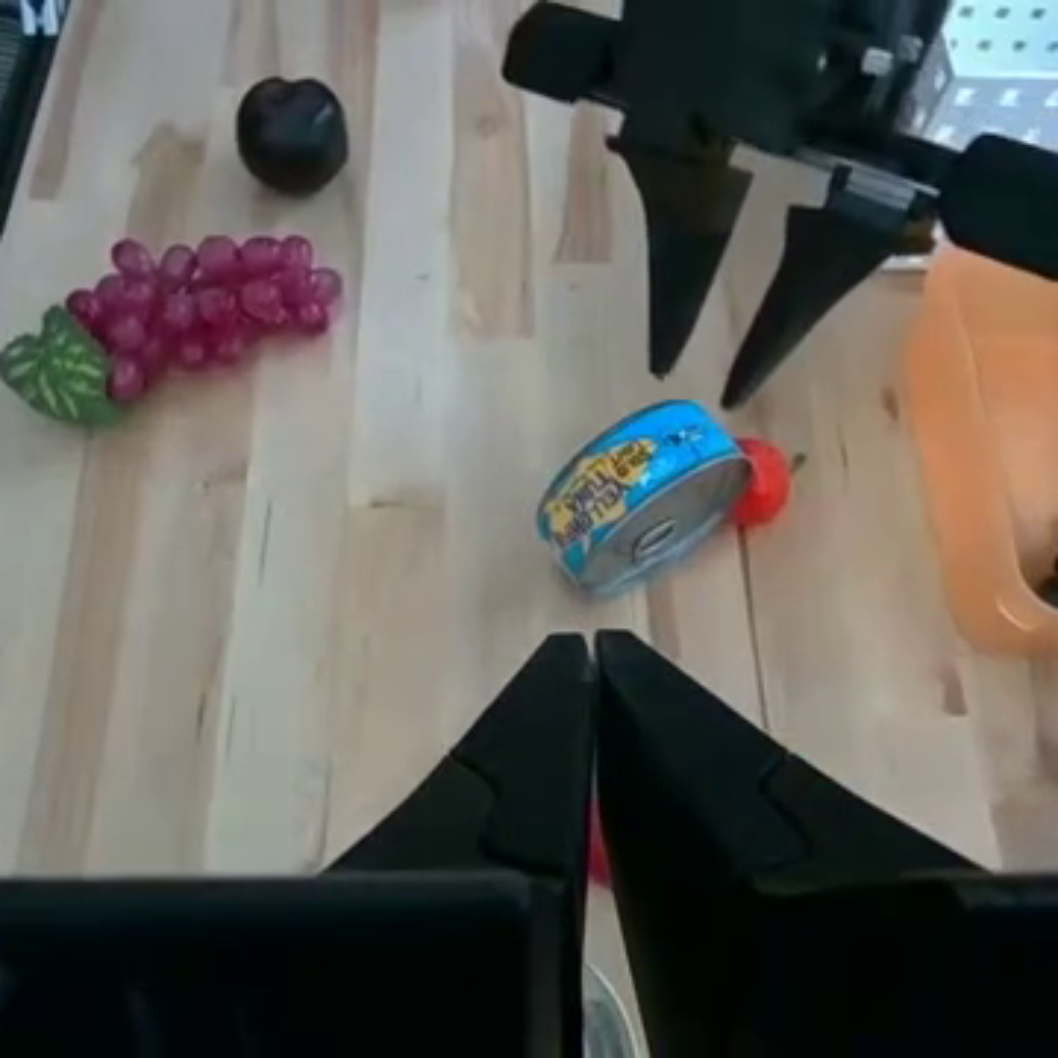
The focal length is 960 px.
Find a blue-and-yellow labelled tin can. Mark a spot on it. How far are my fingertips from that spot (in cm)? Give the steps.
Where the fingertips would meet: pixel (611, 686), depth ≈ 10.9 cm
Blue-and-yellow labelled tin can: pixel (645, 495), depth ≈ 34.5 cm
Forward = object depth - fingertip depth = 34.5 - 10.9 = 23.6 cm
Right of the fingertips ≈ 3.5 cm
Down from the fingertips ≈ -2.9 cm
Straight-line distance = √(forward² + right² + down²) = √(23.6² + 3.5² + (-2.9)²) = 24.0 cm
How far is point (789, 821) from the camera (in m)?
0.07
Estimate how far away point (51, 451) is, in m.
0.43
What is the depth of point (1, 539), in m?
0.41
